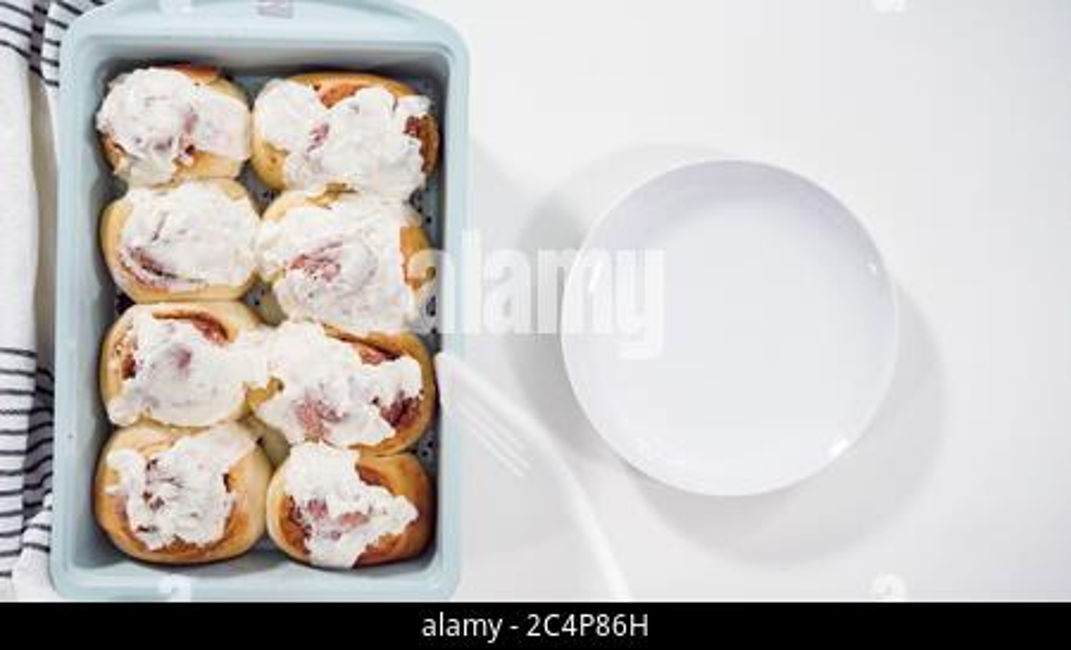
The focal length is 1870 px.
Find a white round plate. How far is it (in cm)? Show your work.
Location: (731, 329)
Edges: (696, 491), (767, 165)
Apparent span = sqrt((767 - 696)**2 + (491 - 165)**2) = 334 px
Actual span ~ 21.3 cm
Depth = focal length * actual span / apparent span = 1870 * 21.3 / 334 = 119.3 cm
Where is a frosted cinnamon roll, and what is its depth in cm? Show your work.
Location: (343, 134)
Edges: (253, 127), (439, 144)
Apparent span = sqrt((439 - 253)**2 + (144 - 127)**2) = 187 px
Actual span ~ 11.0 cm
Depth = focal length * actual span / apparent span = 1870 * 11.0 / 187 = 110.0 cm
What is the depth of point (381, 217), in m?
1.102
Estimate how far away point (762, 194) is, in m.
1.187
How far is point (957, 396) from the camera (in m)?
1.229
